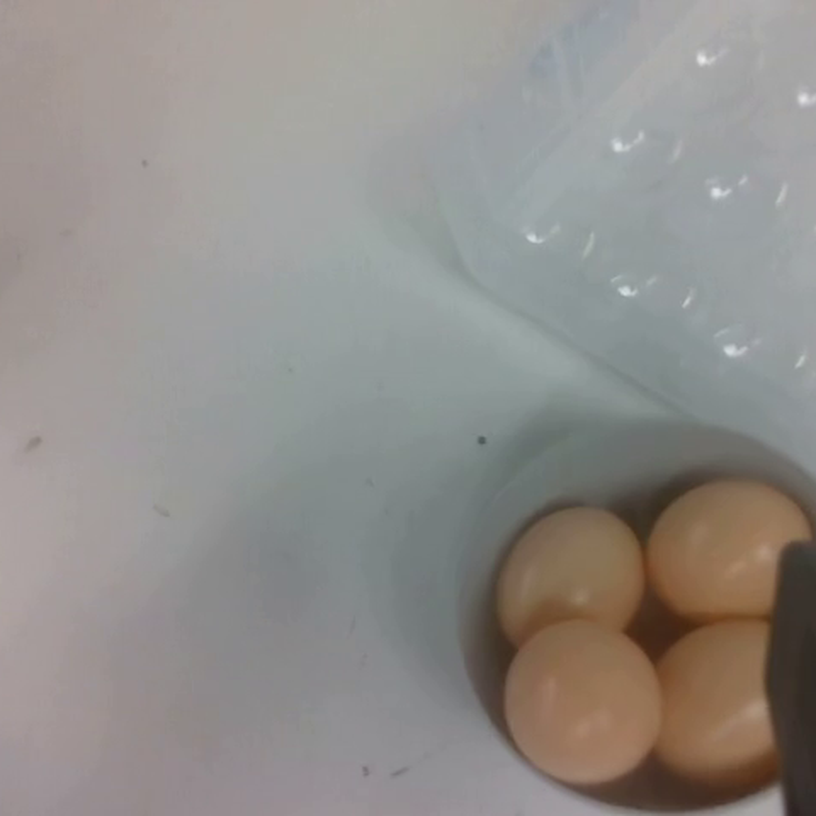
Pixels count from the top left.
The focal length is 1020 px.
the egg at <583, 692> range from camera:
26.7cm
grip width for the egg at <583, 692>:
4.1cm
